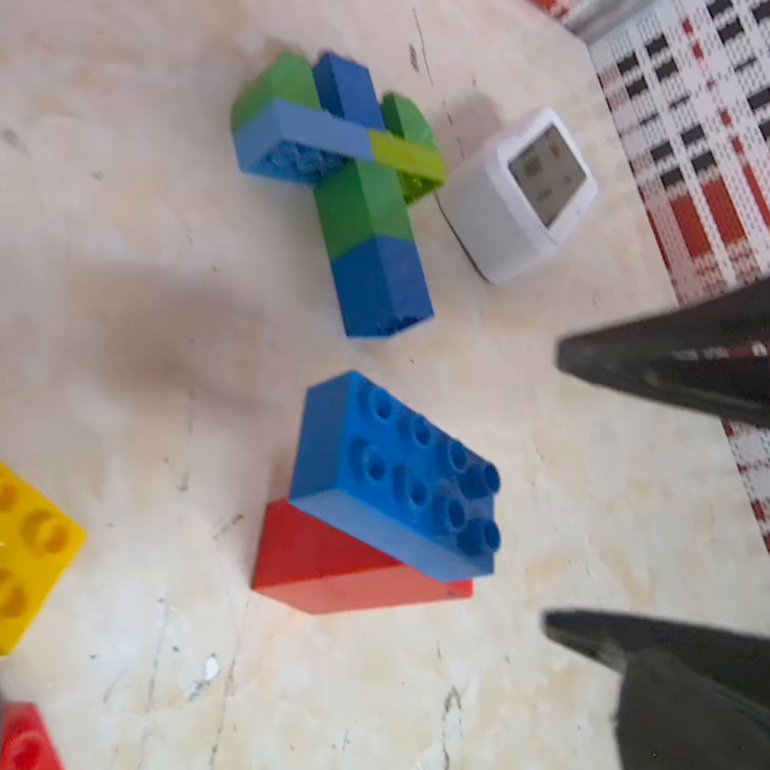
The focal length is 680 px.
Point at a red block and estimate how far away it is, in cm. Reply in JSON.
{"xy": [321, 570], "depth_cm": 22.8}
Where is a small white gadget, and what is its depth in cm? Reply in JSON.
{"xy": [516, 198], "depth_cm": 40.9}
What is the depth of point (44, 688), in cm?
19.6
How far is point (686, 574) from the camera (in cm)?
50.0
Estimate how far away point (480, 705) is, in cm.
31.1
